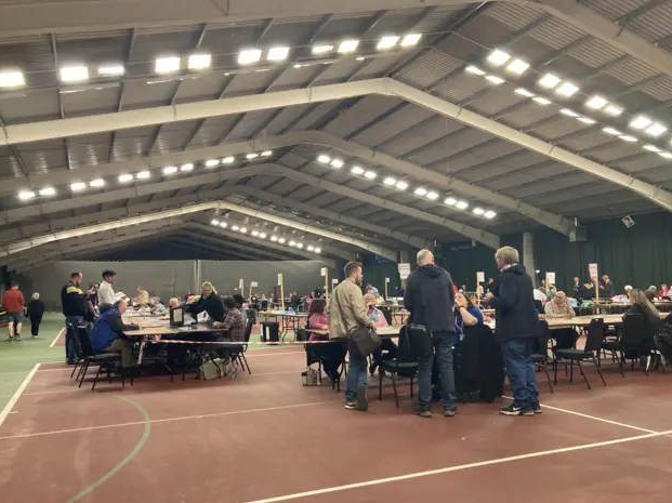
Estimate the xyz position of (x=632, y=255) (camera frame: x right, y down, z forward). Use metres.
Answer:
(10.57, 0.15, 20.44)

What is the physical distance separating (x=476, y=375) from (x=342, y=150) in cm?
1225

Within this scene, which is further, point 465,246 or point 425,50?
point 465,246

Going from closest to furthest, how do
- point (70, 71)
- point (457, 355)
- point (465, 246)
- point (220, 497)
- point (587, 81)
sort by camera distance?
point (220, 497) < point (457, 355) < point (70, 71) < point (587, 81) < point (465, 246)

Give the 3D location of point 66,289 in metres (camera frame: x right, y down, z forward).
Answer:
(-4.33, 0.61, 9.18)

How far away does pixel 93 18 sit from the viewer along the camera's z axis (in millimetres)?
6442

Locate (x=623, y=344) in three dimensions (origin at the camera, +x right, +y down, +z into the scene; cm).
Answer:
(383, 124, 763)

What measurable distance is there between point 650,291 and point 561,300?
2121 millimetres

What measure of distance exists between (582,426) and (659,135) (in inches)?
404

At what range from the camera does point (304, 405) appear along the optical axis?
6.04 metres

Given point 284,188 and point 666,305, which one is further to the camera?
point 284,188

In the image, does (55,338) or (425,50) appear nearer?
(425,50)

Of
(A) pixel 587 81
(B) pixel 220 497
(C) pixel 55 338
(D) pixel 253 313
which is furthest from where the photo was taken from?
(C) pixel 55 338

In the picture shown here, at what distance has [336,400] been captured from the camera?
244 inches

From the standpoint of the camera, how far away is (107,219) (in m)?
24.0

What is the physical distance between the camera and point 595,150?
14.9 m

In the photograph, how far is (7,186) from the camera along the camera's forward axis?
46.5ft

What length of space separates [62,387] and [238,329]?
2.39 m

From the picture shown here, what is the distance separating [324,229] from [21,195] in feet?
60.6

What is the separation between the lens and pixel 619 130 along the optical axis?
12676 millimetres

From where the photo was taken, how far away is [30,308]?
612 inches

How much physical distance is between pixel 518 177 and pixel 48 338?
14.6m

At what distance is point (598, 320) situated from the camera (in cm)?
697
